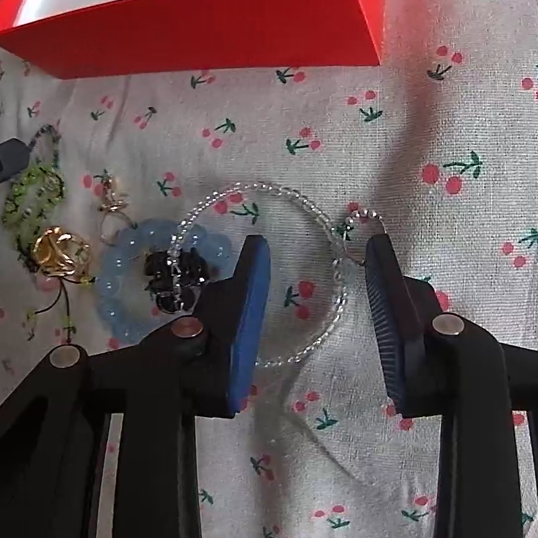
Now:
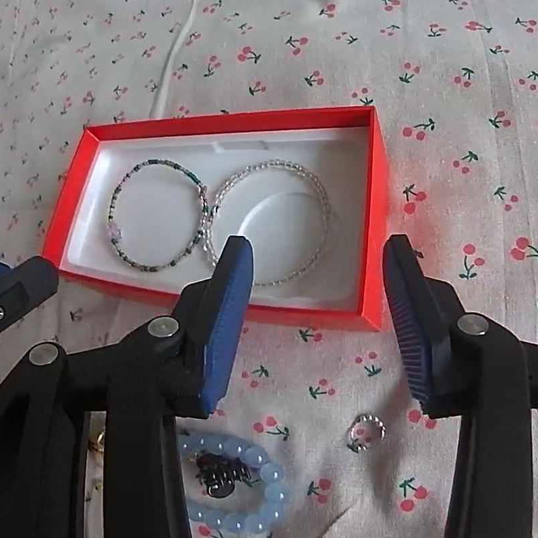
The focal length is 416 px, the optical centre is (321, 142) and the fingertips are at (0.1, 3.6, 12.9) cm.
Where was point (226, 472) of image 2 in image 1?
[178, 273]
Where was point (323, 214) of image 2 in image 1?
out of view
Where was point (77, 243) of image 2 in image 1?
[31, 7]
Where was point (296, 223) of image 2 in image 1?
out of view
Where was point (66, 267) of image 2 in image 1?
[17, 26]
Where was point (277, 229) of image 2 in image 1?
out of view
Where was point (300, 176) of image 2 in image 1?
out of view
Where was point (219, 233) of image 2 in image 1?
out of view
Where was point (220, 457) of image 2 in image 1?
[173, 253]
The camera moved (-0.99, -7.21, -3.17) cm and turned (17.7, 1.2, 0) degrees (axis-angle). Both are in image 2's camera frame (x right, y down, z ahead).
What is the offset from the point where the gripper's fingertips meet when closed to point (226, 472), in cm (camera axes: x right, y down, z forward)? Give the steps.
Same point in image 1: (178, 273)
Lens distortion: too large to triangulate
Depth ~ 14.9 cm
Right of the camera ~ -4.6 cm
Down from the camera ~ 15.9 cm
From the fingertips = (right, down, depth) - fingertips = (-4.6, 15.9, 14.9) - (0.1, 3.6, 12.9) = (-4.7, 12.3, 2.0) cm
Would closing now pinch that exact spot? no
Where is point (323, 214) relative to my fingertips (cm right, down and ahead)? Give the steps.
Same point in image 1: out of view, so can't triangulate
Depth ~ 18.6 cm
Right of the camera = (x - centre x) * depth / focal length = (323 - 321) * 18.6 / 416 = 0.1 cm
Down from the camera = (y - centre y) * depth / focal length = (214 - 142) * 18.6 / 416 = 3.2 cm
From the fingertips = (right, down, depth) - fingertips = (0.1, 3.2, 18.6) - (0.1, 3.6, 12.9) = (0.0, -0.4, 5.7) cm
Would closing now pinch that exact spot? no
